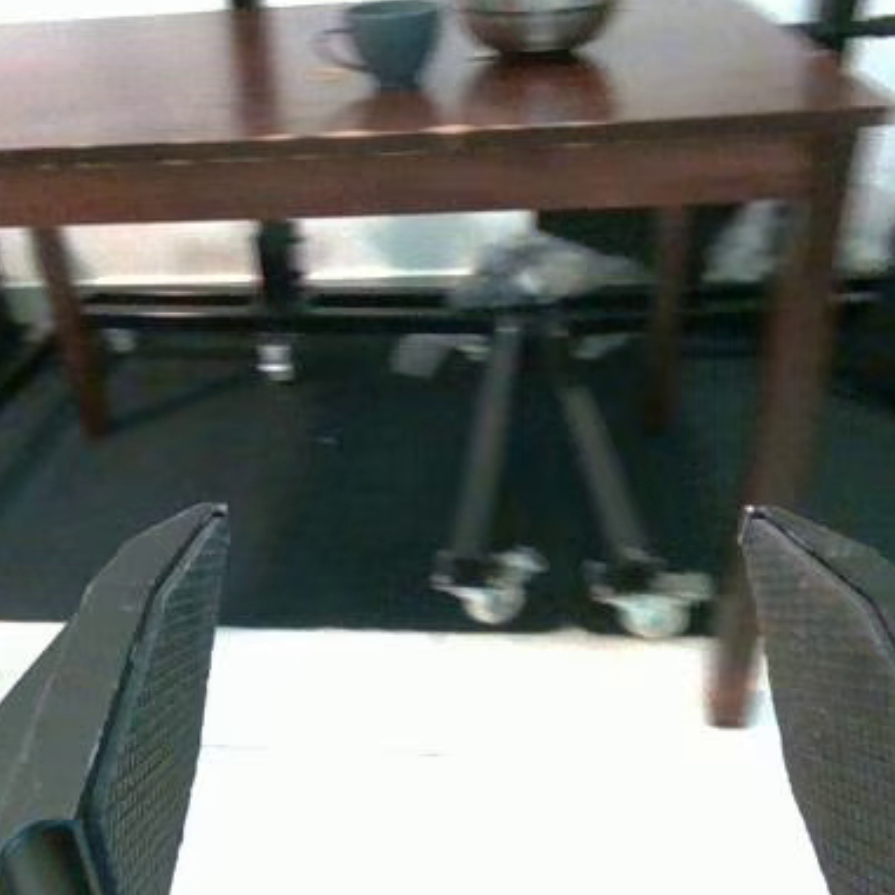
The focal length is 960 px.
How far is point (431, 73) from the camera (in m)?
0.834
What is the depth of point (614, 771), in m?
0.966
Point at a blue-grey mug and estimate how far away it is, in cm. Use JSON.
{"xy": [393, 41], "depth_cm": 80.2}
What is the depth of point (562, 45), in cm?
84.5
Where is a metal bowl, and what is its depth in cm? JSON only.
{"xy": [536, 3], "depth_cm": 81.3}
